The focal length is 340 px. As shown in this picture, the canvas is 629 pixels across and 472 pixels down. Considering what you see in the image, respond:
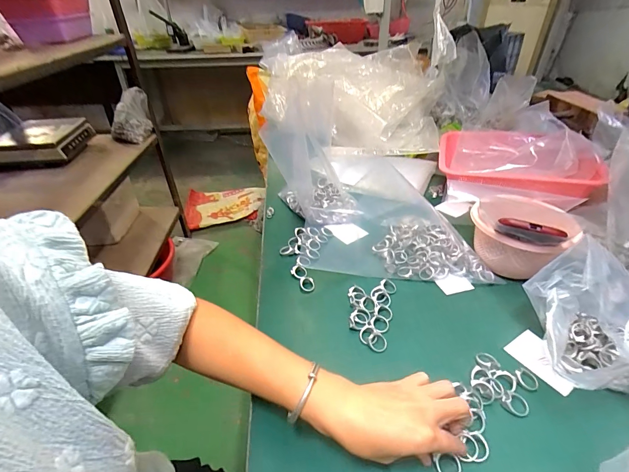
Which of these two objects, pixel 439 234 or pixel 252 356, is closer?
pixel 252 356

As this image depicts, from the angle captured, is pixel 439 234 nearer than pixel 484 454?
No

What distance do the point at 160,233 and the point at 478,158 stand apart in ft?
4.71

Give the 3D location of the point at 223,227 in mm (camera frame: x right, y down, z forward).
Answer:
(-513, -49, 1918)

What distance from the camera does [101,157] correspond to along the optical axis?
1434 mm

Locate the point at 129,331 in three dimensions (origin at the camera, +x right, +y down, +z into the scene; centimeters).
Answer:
(-12.9, 6.7, 23.8)

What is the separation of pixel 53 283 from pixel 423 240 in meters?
0.51

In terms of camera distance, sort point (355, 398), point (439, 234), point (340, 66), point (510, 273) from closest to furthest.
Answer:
1. point (355, 398)
2. point (510, 273)
3. point (439, 234)
4. point (340, 66)

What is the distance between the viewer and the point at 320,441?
0.34 meters

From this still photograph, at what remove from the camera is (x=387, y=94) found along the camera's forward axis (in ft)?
3.06

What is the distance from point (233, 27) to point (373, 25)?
3.155ft

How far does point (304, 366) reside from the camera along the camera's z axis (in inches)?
13.08

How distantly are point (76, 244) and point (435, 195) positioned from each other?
685mm

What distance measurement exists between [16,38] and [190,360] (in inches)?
60.97

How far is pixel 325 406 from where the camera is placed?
302mm

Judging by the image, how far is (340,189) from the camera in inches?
27.59

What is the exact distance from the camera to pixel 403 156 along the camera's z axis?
84.1 centimetres

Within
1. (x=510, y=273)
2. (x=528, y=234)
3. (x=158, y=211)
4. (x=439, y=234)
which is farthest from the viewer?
(x=158, y=211)

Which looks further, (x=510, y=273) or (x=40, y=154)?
(x=40, y=154)

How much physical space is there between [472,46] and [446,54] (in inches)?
11.80

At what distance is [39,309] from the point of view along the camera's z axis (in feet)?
0.66

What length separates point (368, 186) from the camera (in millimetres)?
765

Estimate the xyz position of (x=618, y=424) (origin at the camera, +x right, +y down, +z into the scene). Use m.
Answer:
(0.313, 0.194, 0.351)
